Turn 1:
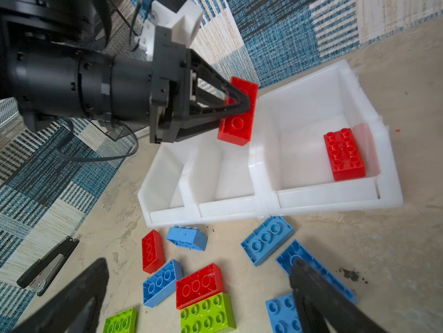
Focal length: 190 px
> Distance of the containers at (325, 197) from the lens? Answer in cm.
20.0 centimetres
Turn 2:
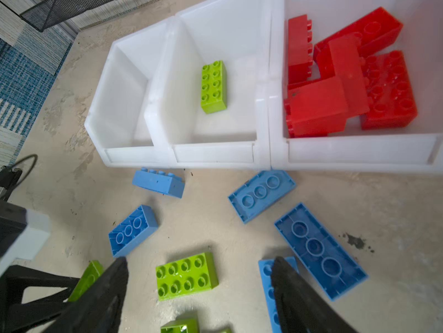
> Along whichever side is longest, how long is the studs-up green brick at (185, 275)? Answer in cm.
6.6 centimetres
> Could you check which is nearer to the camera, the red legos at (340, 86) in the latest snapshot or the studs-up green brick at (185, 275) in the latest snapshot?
the red legos
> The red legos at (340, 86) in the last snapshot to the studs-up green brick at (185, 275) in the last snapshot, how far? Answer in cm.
21.2 centimetres
